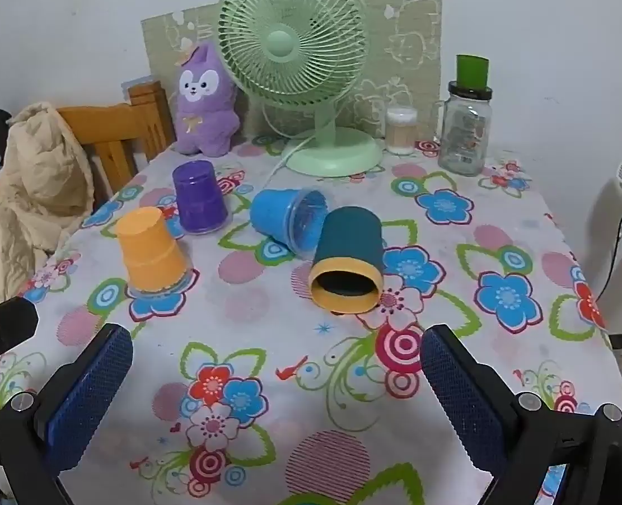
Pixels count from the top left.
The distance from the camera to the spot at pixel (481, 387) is 8 centimeters.
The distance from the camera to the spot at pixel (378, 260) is 31 centimeters.
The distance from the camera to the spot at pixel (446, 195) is 47 centimeters.
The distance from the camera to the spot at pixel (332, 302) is 33 centimeters.
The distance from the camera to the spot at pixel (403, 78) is 56 centimeters.
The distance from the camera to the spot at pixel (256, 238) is 41 centimeters.
